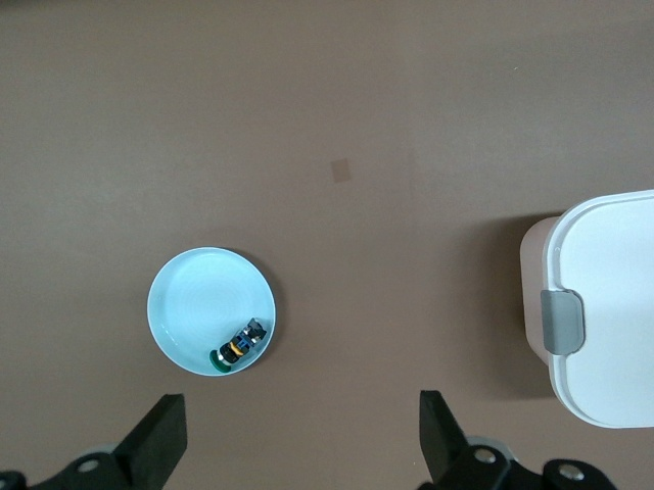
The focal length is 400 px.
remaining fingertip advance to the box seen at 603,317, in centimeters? 21.9 centimeters.
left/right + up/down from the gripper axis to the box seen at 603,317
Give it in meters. Right 0.278 meters, down 0.024 meters.
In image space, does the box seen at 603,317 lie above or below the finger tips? Above.
